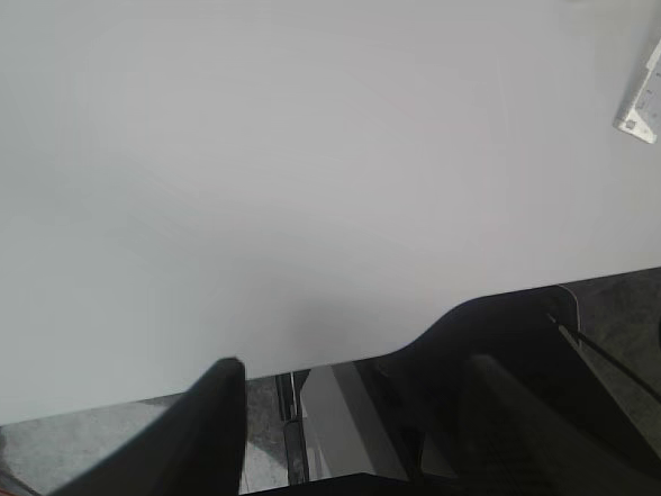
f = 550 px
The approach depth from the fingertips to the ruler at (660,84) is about 242 millimeters.
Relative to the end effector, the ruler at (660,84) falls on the right.
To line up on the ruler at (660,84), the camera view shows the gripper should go up.
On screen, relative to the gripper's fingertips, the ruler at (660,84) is higher.
